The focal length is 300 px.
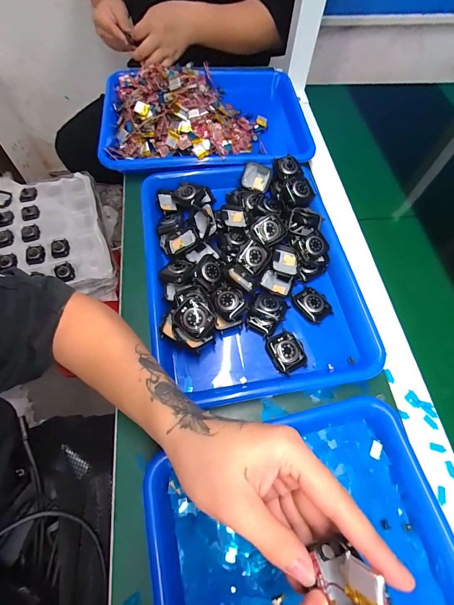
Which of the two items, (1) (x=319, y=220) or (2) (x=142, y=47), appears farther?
(2) (x=142, y=47)

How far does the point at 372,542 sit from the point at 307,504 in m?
0.045

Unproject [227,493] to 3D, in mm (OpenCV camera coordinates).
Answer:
(0, 114, 182)

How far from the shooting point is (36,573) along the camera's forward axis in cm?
31.6

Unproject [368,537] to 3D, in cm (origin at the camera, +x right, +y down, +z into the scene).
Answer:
(7.3, 12.1, 15.7)

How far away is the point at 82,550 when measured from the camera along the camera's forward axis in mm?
332

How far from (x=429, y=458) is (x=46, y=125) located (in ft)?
4.974

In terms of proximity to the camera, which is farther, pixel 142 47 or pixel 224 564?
pixel 142 47

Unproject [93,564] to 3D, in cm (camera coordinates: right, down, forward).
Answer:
(-14.4, 28.3, 32.9)

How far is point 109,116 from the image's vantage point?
0.506 metres

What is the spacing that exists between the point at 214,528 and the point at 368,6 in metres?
1.410

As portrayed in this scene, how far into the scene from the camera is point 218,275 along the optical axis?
370 millimetres

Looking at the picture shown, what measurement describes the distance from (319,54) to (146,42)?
69.3cm

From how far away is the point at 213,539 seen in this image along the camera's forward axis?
27.0 cm

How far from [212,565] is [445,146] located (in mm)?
940

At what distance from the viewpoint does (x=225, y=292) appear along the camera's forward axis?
361 mm

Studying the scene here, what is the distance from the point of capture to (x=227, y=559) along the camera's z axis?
10.41 inches

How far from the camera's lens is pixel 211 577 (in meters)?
0.259

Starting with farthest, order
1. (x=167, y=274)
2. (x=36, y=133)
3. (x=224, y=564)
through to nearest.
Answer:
1. (x=36, y=133)
2. (x=167, y=274)
3. (x=224, y=564)

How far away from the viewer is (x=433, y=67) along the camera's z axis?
1139mm

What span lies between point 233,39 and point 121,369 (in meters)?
0.745

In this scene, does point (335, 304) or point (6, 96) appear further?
point (6, 96)

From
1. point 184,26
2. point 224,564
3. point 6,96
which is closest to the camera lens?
point 224,564
